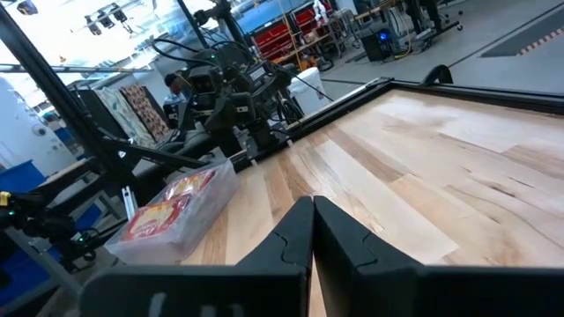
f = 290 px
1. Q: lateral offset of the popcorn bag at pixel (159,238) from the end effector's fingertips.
left by 0.221 m
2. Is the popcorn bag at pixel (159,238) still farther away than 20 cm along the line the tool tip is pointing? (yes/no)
yes
